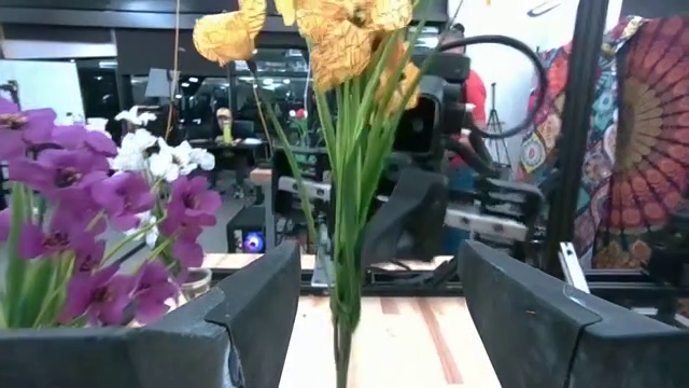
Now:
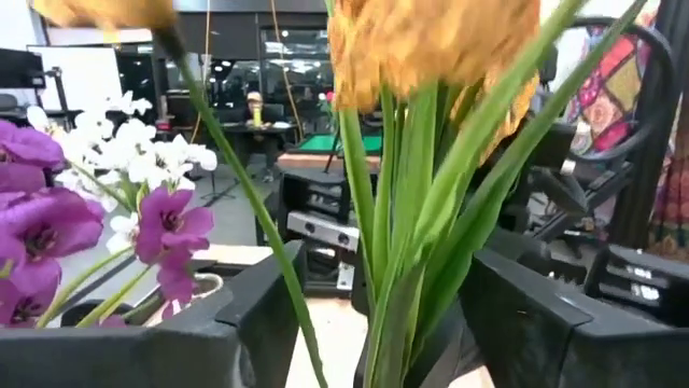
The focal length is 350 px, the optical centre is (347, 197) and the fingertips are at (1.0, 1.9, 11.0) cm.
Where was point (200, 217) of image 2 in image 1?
[210, 199]
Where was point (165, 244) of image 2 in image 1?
[184, 219]
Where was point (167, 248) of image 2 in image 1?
[184, 224]
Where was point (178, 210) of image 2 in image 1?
[195, 193]
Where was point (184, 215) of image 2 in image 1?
[199, 197]
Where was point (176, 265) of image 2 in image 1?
[189, 238]
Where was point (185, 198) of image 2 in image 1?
[200, 185]
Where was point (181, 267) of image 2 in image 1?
[194, 240]
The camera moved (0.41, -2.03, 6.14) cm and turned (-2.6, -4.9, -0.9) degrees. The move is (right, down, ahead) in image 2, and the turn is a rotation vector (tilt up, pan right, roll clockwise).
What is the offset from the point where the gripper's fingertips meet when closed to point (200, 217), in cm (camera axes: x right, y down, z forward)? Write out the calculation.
Match in image 1: (210, 199)
Lens distortion: small
With the camera's turn undone = (210, 199) rotated by (2.6, 4.9, 0.9) degrees = (243, 181)
Disparity in x = 243 - 200 = 43 px
Pixels from centre = 243 - 347 = -104 px
Depth = (focal length * move right - pixels from centre * move ahead) / disparity = (350 * 0.41 - (-104) * 6.14) / 43 = (143.5 - (-638.56)) / 43 = 782.06 / 43 = 18.2 cm
Right of the camera = (x - centre x) * depth / focal length = (200 - 347) * 18.2 / 350 = -7.6 cm
Down from the camera = (y - centre y) * depth / focal length = (217 - 197) * 18.2 / 350 = 1.0 cm
From the fingertips = (right, down, depth) - fingertips = (-7.6, 1.0, 18.2) - (1.0, 1.9, 11.0) = (-8.6, -0.9, 7.2) cm
Would closing now pinch that exact spot? no
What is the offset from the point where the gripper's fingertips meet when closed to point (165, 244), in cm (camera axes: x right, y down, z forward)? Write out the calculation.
Match in image 1: (184, 219)
Lens distortion: small
With the camera's turn undone = (184, 219) rotated by (2.6, 4.9, 0.9) degrees = (219, 200)
Disparity in x = 219 - 165 = 54 px
Pixels from centre = 219 - 347 = -128 px
Depth = (focal length * move right - pixels from centre * move ahead) / disparity = (350 * 0.41 - (-128) * 6.14) / 54 = (143.5 - (-785.92)) / 54 = 929.42 / 54 = 17.2 cm
Right of the camera: about -9.1 cm
Down from the camera: about 2.3 cm
From the fingertips = (right, down, depth) - fingertips = (-9.1, 2.3, 17.2) - (1.0, 1.9, 11.0) = (-10.1, 0.4, 6.2) cm
Would closing now pinch that exact spot? no
